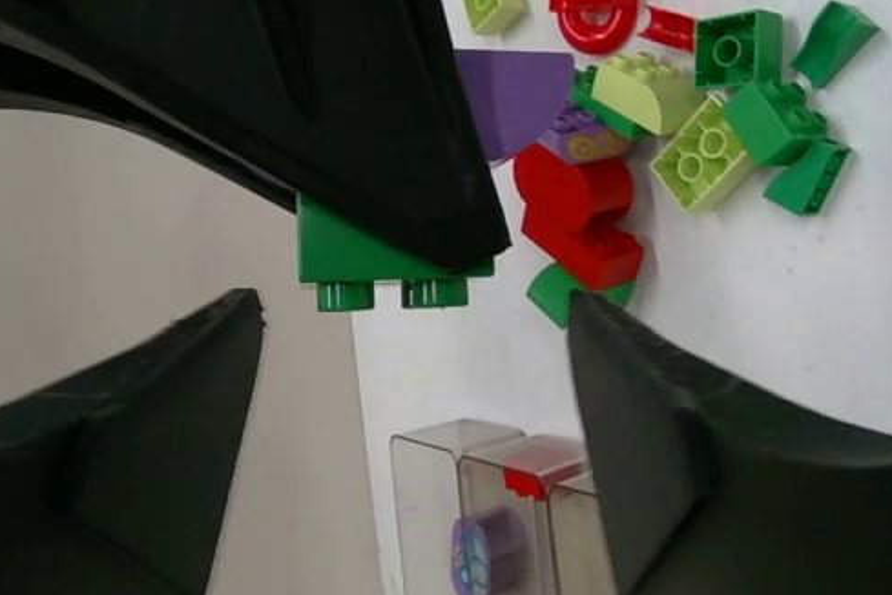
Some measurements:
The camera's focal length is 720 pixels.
Query: On which side, left or right, of the fingers is the green brick seen at (803, 188)?
(a) right
(b) left
Result: (a) right
Query: What's the approach distance from the fingertips to the green brick seen at (803, 188)?
(a) 29.1 cm
(b) 7.4 cm
(c) 18.4 cm
(d) 11.6 cm
Result: (d) 11.6 cm
Query: In which direction and by how much should the end effector translate sideways to align with the dark green lego seen at (770, 115)?
(a) left 14.2 cm
(b) right 14.2 cm
Result: (b) right 14.2 cm
Query: The purple lego seen at (575, 135) sideways from the fingers: how far?
(a) right 7.4 cm
(b) left 7.4 cm
Result: (a) right 7.4 cm
